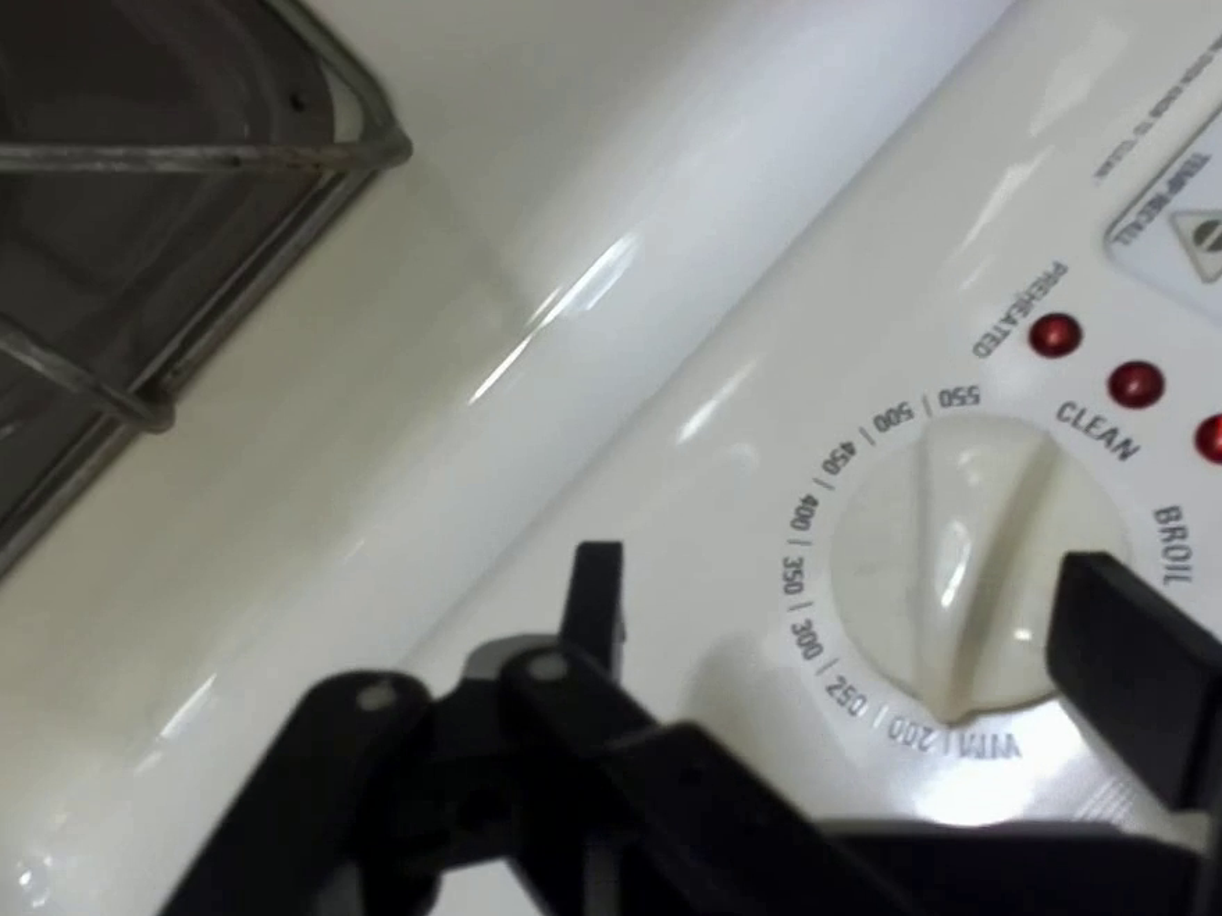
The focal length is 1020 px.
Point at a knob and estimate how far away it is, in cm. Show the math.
Pixel: (873, 556)
Endpoints: (877, 673), (1073, 458)
Size in pixels = √((1073 − 877)² + (673 − 458)²) = 291 px
Real size ≈ 5.3 cm
Distance = focal length × real size ÷ size in pixels = 1020 × 5.3 ÷ 291 = 18.6 cm
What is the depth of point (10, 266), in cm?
28.3
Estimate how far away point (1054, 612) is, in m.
0.164
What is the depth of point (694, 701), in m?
0.203
